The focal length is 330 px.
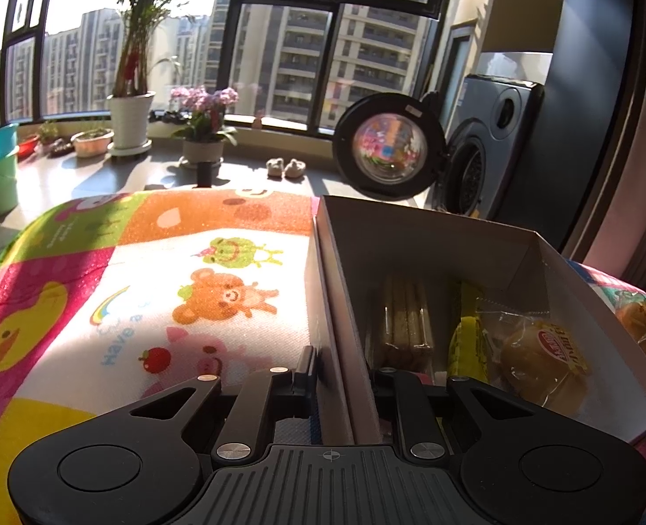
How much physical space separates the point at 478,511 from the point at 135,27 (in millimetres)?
2432

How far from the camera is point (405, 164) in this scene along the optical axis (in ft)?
4.721

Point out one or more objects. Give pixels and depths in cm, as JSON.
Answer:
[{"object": "box wall", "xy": [325, 321], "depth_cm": 13.7}]

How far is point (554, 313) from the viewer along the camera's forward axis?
221 mm

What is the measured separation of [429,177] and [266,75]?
142.3 cm

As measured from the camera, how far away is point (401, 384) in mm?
87

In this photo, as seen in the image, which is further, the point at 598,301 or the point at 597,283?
the point at 597,283

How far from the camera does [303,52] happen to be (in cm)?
192.5

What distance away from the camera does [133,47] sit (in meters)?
1.509

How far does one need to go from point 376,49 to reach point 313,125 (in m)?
0.709

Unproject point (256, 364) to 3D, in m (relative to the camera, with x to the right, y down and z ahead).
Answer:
(-0.037, 0.055, 0.172)

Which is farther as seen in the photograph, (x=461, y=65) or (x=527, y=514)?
(x=461, y=65)

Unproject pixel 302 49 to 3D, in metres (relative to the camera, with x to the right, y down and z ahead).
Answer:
(-0.144, -1.451, 1.906)

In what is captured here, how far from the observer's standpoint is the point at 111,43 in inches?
71.52

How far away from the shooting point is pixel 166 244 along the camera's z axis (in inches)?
11.32

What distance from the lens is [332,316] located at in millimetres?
135

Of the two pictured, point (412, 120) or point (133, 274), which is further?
point (412, 120)

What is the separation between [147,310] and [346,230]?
148 mm
